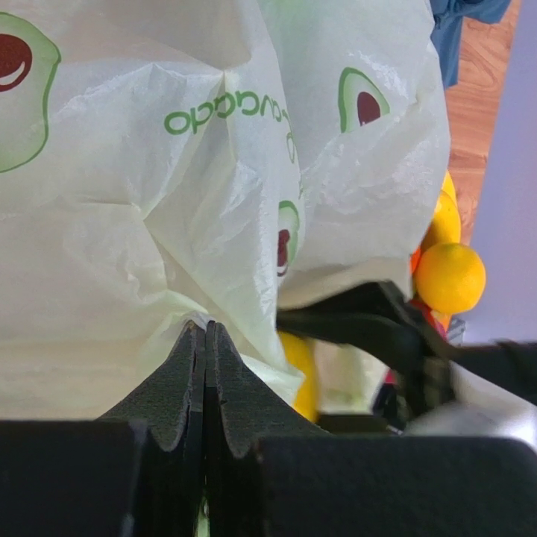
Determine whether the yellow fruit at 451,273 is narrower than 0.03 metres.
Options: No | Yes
No

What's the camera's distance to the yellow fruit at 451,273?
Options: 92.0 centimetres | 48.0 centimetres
48.0 centimetres

